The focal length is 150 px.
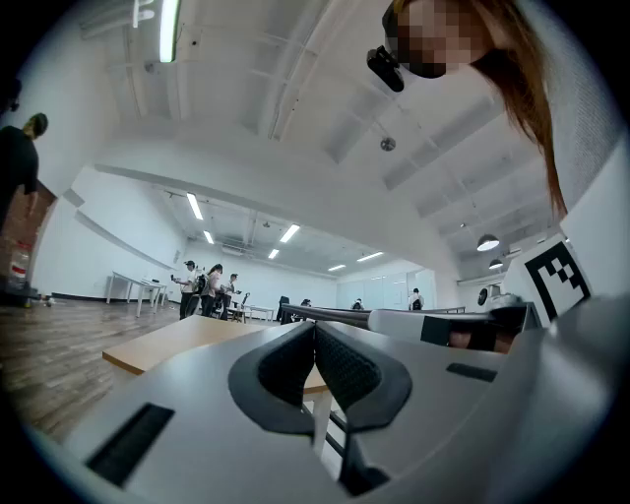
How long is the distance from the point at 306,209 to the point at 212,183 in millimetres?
1430

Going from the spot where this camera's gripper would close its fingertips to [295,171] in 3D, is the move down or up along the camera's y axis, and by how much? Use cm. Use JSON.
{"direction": "up", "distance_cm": 142.0}

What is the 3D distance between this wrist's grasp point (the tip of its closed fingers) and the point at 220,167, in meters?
2.52

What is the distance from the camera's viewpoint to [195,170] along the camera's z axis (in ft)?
5.26

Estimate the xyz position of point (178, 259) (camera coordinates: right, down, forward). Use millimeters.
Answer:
(-5981, 367, 5166)

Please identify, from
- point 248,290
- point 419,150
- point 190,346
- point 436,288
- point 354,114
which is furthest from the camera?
point 248,290

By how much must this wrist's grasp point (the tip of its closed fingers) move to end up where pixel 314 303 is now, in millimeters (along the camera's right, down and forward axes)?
(-45, 2339, 6410)

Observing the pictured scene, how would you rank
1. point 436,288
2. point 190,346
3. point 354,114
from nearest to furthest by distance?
1. point 190,346
2. point 354,114
3. point 436,288

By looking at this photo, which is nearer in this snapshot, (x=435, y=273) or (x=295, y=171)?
(x=295, y=171)

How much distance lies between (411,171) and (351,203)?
1818mm

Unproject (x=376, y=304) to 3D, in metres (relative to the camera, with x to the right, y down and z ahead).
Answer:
(2.483, 2.184, 5.603)

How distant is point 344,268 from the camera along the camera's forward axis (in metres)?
6.62

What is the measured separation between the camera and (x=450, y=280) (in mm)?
4969

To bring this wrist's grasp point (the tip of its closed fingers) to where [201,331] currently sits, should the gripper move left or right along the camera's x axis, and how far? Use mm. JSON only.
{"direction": "left", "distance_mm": 821}

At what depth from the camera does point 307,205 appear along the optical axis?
2318 mm

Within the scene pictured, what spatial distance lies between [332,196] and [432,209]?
357.6 cm

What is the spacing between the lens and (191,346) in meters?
0.55

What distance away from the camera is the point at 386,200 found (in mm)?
3475

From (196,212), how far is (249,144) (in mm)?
2741

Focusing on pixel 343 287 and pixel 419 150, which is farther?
pixel 343 287

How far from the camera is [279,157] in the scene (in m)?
2.29

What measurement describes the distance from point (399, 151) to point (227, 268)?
23.712 feet

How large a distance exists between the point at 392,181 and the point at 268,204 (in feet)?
10.57

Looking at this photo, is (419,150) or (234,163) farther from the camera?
(419,150)

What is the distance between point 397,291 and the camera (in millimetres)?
5382

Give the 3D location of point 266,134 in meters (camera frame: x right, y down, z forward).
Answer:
(-0.880, -2.099, 2.199)

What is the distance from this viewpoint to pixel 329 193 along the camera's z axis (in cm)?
259.8
